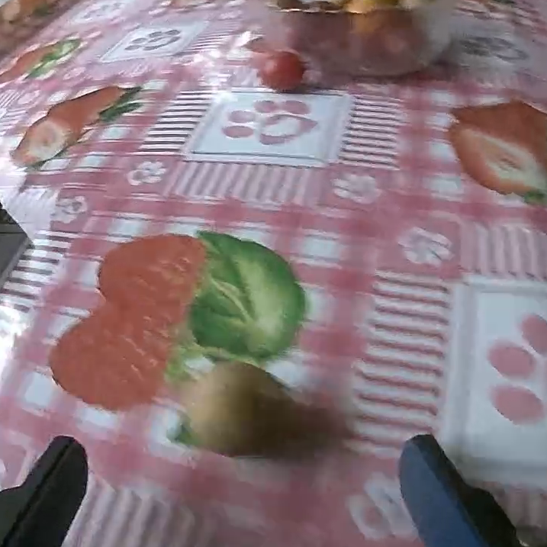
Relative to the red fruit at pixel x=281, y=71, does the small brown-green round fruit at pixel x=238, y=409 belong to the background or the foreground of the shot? The foreground.
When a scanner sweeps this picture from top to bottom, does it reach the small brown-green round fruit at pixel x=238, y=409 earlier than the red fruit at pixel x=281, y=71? No.
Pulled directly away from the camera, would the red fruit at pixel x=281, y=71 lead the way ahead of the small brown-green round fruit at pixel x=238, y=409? Yes.
